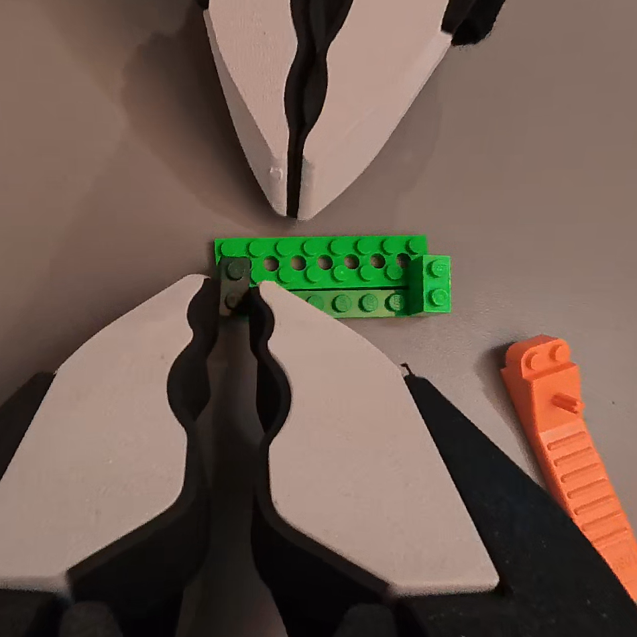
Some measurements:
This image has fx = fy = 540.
Between the bright green lego assembly located at (331, 275) and the dark green plate located at (233, 284), the distance is 2.9 centimetres.
In camera coordinates, the dark green plate located at (233, 284) has a depth of 14.8 centimetres.
When pixel (245, 245) and pixel (171, 426) are compared by distance to the camera, the closer is pixel (171, 426).
